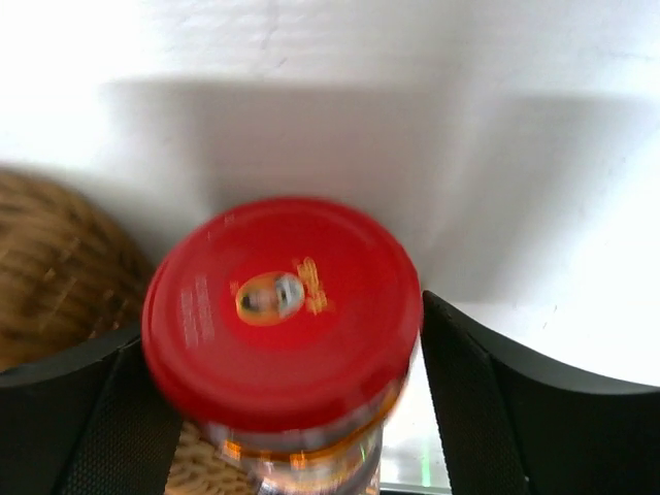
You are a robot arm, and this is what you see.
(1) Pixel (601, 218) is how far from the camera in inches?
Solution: About 4.4 inches.
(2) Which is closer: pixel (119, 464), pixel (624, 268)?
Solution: Pixel (119, 464) is in front.
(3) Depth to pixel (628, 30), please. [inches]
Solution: 2.9 inches or so.
